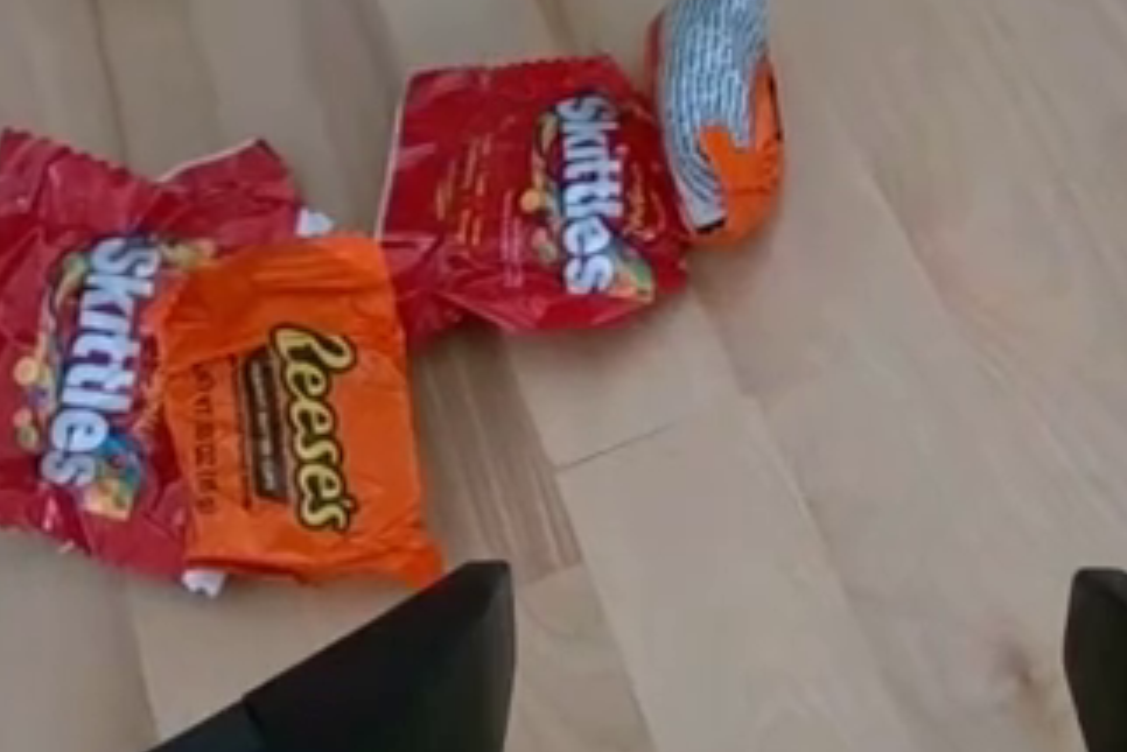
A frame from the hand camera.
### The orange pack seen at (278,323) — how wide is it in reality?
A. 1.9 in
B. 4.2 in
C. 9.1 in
A

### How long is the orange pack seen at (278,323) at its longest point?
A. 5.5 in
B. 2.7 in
B

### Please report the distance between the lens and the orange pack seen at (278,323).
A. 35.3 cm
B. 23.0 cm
B

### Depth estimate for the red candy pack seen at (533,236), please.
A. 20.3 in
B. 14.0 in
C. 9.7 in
C

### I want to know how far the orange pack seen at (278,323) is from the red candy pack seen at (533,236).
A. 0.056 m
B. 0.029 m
A

